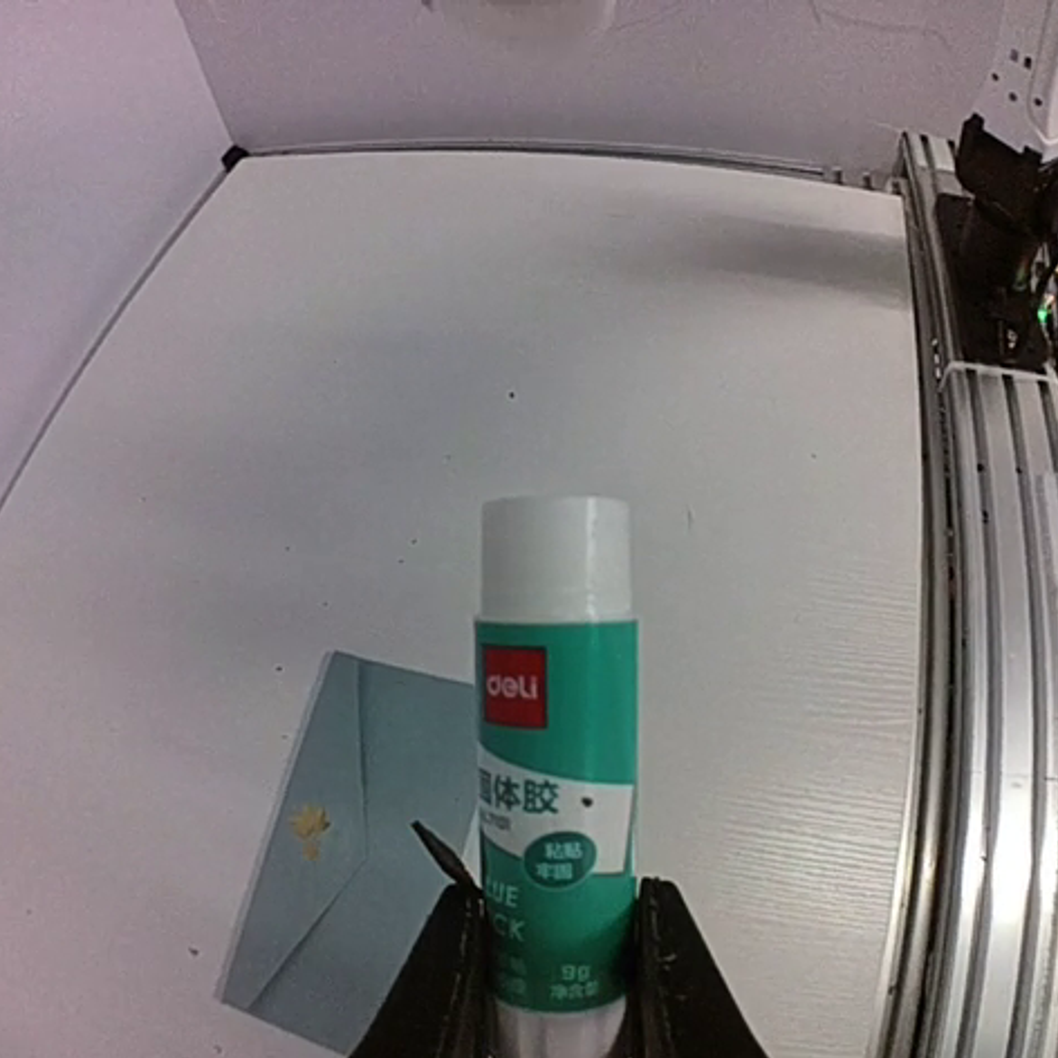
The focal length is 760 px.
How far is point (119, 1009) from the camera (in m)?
0.333
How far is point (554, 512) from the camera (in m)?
0.083
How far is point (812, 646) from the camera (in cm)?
41.7
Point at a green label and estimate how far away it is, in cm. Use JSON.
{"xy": [557, 684], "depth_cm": 8.1}
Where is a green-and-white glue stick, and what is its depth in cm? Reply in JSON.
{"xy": [557, 637], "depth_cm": 8.1}
